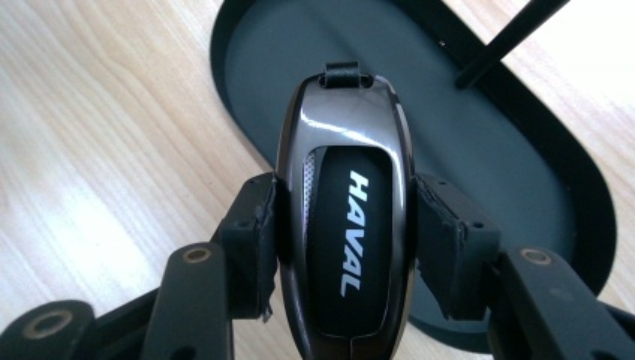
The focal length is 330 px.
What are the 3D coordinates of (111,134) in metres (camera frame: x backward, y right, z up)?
(-0.237, -0.150, 0.033)

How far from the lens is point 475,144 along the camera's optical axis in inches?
9.00

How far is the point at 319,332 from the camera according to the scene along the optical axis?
9.0 cm

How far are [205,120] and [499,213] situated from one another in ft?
0.712

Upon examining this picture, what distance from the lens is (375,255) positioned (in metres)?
0.088

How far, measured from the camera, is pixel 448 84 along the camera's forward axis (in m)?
0.234

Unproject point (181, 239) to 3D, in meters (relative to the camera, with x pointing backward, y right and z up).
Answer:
(-0.227, -0.094, -0.042)

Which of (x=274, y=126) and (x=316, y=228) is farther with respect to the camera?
(x=274, y=126)

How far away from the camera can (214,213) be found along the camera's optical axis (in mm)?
229

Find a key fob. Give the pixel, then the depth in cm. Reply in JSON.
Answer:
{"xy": [345, 218], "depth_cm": 8.8}

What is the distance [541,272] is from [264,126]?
0.653 feet

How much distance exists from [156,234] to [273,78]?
139 mm

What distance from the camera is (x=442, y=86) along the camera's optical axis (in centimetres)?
23.4

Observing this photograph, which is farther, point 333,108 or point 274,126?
point 274,126

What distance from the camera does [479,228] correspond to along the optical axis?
0.225ft

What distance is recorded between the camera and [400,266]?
0.088 meters

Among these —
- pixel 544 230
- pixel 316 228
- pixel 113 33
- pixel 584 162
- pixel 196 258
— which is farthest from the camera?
pixel 113 33

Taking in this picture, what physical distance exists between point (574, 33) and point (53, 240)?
1.326ft
